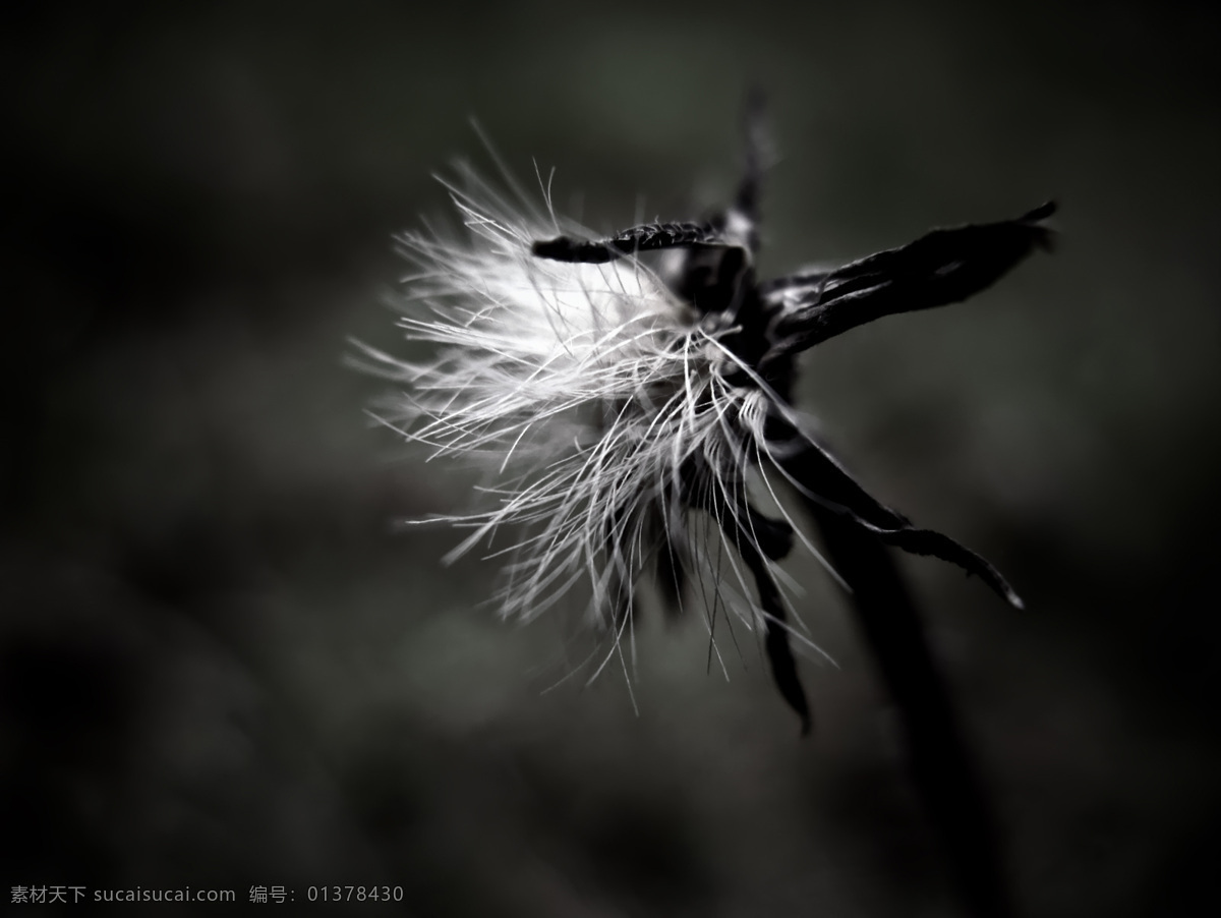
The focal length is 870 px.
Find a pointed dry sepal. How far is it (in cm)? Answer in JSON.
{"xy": [903, 277], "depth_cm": 3.9}
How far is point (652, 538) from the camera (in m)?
0.048
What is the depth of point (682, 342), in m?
0.046
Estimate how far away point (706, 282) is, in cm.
4.5
